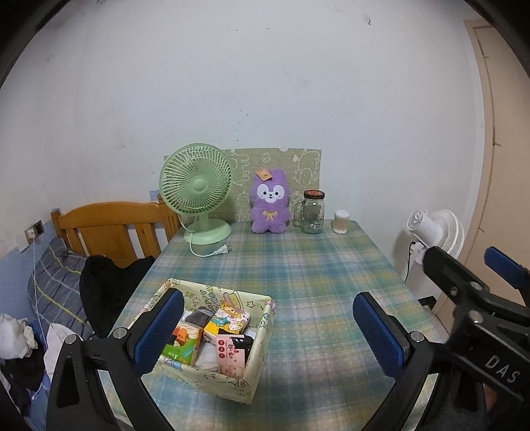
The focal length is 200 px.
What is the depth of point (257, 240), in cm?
65.6
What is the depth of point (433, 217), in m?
0.684
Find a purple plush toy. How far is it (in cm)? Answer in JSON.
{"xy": [269, 196], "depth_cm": 66.8}
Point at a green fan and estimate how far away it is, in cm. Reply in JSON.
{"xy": [195, 178], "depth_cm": 50.8}
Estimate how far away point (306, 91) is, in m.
0.580
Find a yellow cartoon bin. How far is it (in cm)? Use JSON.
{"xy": [238, 389], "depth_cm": 18.5}
